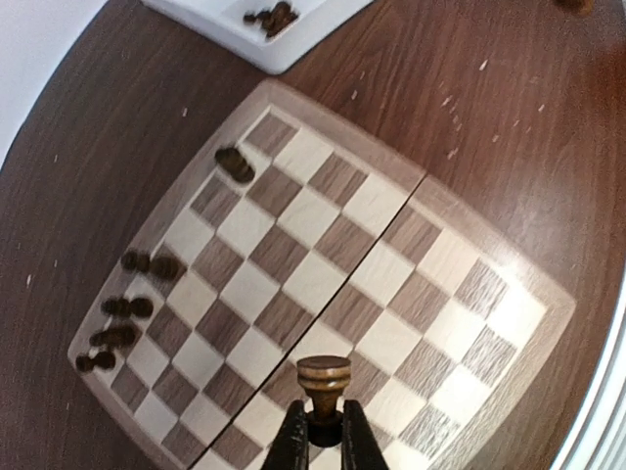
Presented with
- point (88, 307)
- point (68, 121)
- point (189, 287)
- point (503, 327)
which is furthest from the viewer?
point (68, 121)

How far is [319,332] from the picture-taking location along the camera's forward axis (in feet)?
0.644

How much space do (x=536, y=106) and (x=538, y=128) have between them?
24 mm

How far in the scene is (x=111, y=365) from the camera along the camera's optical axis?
0.205 meters

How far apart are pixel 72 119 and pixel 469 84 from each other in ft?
1.370

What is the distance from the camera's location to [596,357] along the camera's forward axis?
0.191 metres

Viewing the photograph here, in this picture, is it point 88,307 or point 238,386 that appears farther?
point 88,307

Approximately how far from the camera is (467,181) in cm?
22.7

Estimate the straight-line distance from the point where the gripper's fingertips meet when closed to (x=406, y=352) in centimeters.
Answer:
10.9

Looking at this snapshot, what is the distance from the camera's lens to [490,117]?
23.3 centimetres

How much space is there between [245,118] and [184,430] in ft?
0.755

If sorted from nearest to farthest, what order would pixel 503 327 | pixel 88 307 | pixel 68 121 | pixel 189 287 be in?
1. pixel 503 327
2. pixel 189 287
3. pixel 88 307
4. pixel 68 121

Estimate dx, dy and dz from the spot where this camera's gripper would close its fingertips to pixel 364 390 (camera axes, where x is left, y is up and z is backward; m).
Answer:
(-0.025, -0.036, -0.095)

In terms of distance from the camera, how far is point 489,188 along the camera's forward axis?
224 mm

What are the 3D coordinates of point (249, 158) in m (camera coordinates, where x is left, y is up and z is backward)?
(0.051, 0.061, -0.221)

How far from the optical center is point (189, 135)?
260 millimetres

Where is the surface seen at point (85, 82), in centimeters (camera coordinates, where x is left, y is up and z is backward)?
(28.8, 19.7, -29.6)

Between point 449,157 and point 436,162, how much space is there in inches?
0.45

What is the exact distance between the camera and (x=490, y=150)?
22.9 centimetres

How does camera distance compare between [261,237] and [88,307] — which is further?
[88,307]

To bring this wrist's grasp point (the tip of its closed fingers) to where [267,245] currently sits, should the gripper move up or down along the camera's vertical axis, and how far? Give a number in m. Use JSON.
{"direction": "up", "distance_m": 0.053}

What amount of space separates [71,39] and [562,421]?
0.731 metres

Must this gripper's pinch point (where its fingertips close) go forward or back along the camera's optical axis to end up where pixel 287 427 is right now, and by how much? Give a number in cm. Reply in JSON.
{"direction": "back", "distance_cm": 1.7}

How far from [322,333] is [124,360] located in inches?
6.03

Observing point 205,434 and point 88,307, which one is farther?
point 88,307

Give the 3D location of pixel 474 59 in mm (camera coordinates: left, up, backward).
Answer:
(-138, 167, -244)

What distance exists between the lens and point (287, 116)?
22.4 centimetres
